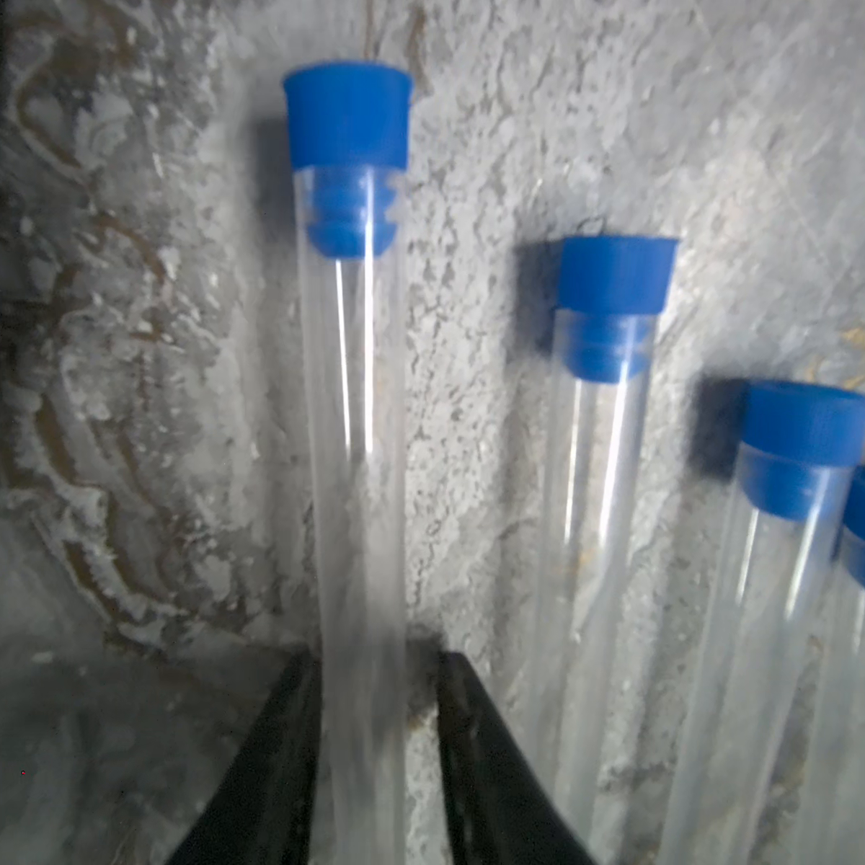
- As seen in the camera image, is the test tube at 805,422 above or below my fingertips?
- Above
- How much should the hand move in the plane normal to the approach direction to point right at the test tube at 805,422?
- Right: 6.7 cm, up: 5.1 cm
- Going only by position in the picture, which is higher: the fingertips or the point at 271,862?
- The fingertips
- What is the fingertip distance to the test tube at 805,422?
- Approximately 8.4 cm
